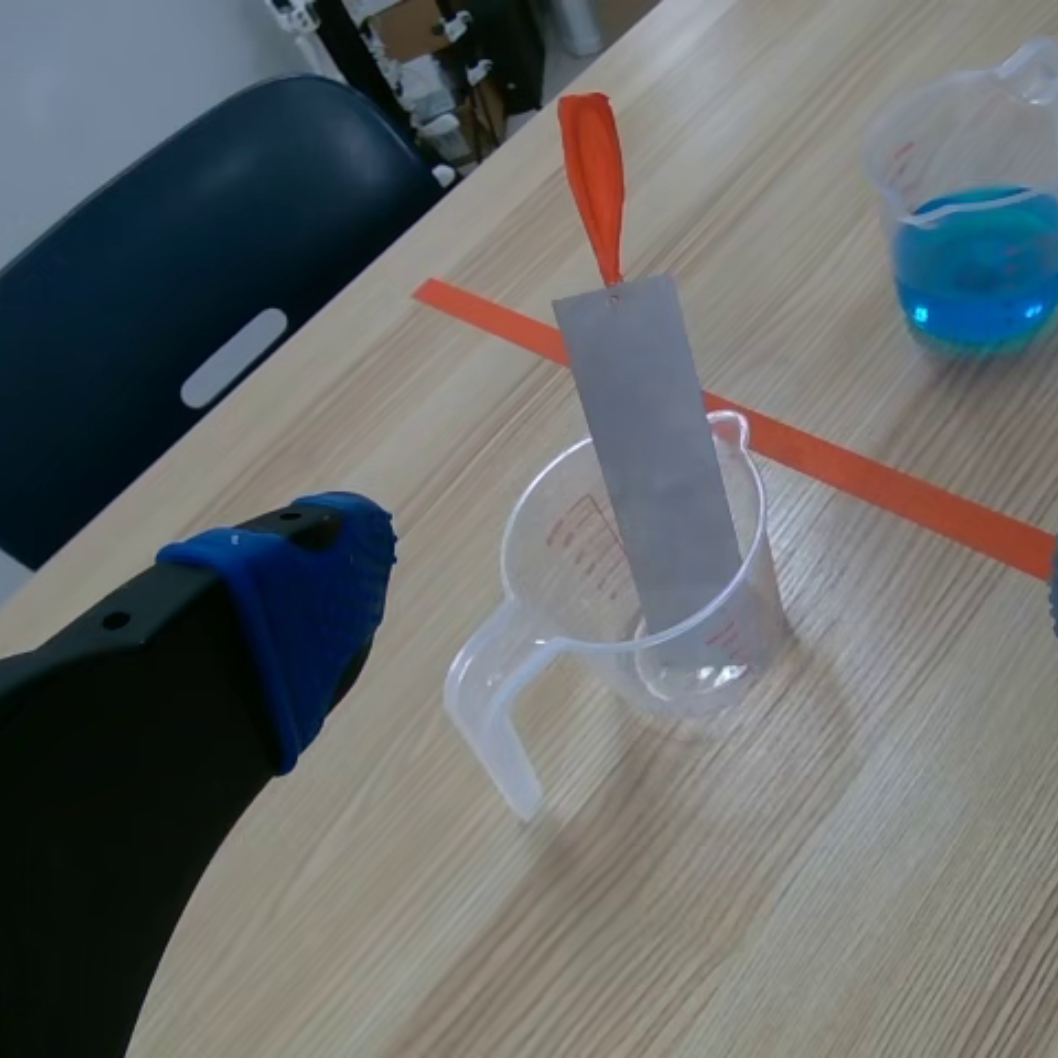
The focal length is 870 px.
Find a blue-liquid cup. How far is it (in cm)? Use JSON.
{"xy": [981, 159], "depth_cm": 39.5}
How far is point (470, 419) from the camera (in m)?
0.48
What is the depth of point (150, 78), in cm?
132.6
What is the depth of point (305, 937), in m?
0.34
